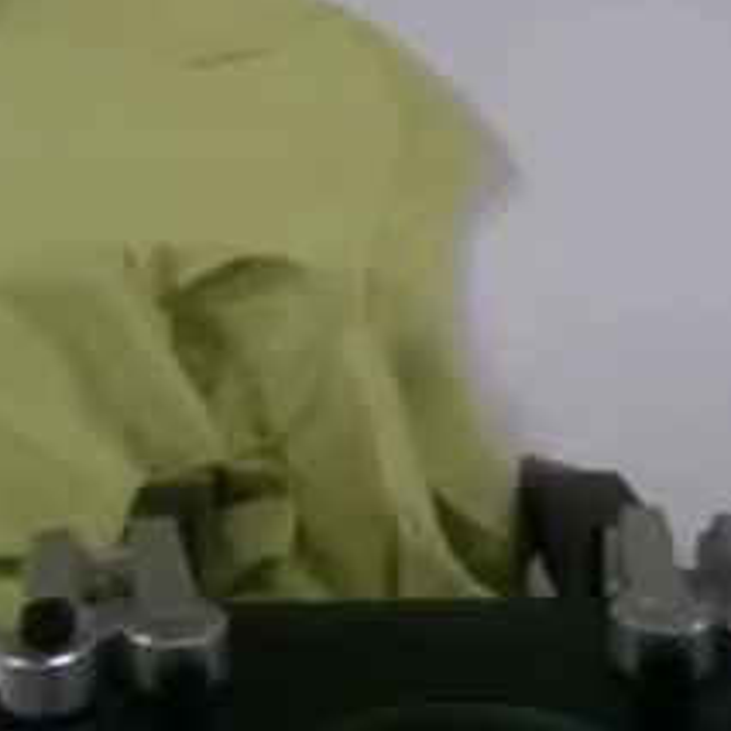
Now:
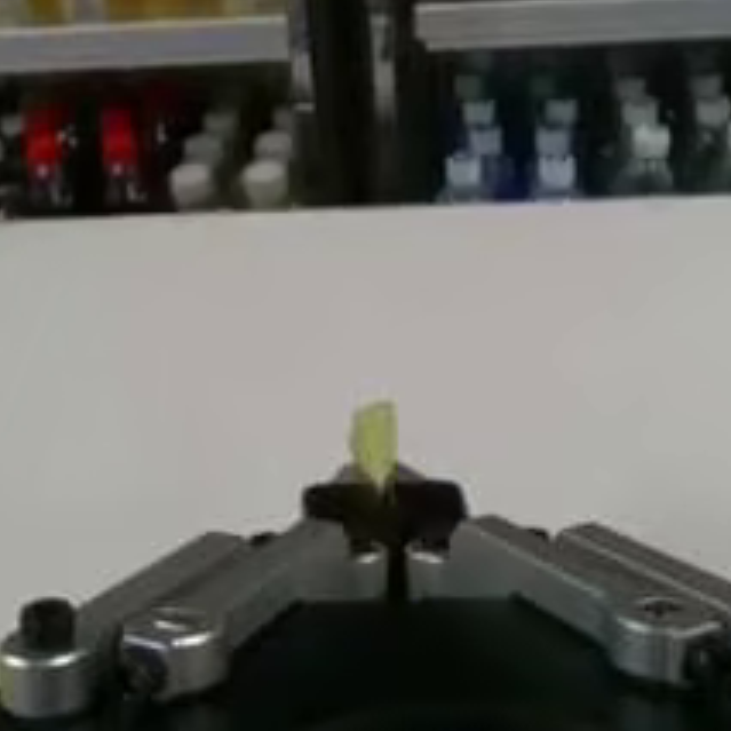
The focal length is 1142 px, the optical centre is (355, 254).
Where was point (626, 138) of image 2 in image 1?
out of view
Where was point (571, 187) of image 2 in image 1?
out of view
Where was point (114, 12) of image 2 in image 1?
out of view
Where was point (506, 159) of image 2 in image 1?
out of view
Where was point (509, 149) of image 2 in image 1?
out of view
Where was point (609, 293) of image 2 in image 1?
out of view
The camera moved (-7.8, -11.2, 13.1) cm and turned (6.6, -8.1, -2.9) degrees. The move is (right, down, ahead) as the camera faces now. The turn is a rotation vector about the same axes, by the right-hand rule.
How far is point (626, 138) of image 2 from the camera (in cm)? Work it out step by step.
Match in image 1: out of view, so can't triangulate
Depth ≈ 102.4 cm
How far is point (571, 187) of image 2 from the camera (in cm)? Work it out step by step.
Match in image 1: out of view, so can't triangulate
Depth ≈ 101.4 cm
